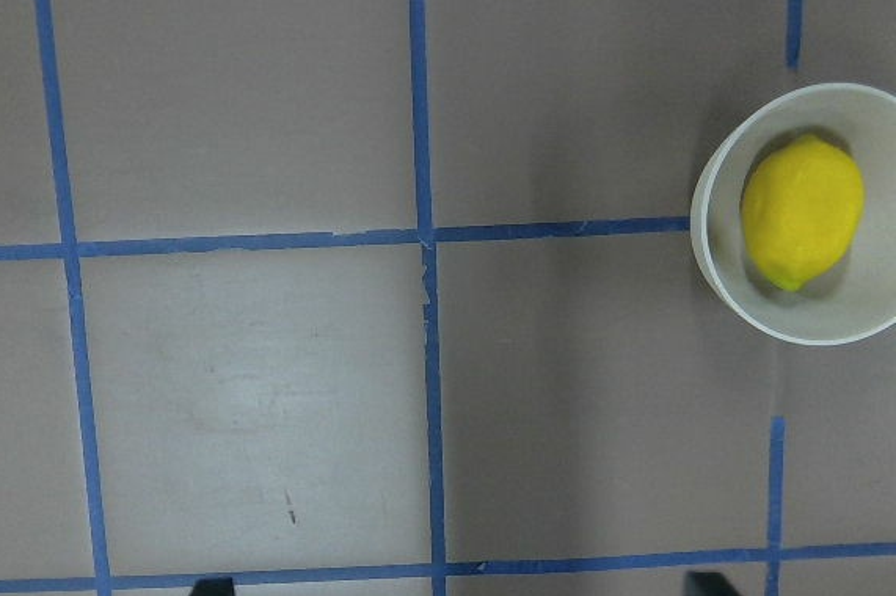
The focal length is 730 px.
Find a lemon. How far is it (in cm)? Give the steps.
Location: (804, 196)
Endpoints: (757, 166), (844, 253)
Apparent size = √((844 - 757)² + (253 - 166)²) = 123 px
Real size ≈ 7.3 cm
Depth = focal length × real size / apparent size = 730 × 7.3 / 123 = 43.3 cm
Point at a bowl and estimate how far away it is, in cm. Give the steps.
Location: (845, 306)
Endpoints: (793, 91), (793, 342)
Apparent size = 342 - 91 = 251 px
Real size ≈ 14.6 cm
Depth = focal length × real size / apparent size = 730 × 14.6 / 251 = 42.5 cm
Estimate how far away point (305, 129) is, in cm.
47.6
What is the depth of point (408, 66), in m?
0.47
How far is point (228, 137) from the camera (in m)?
0.48
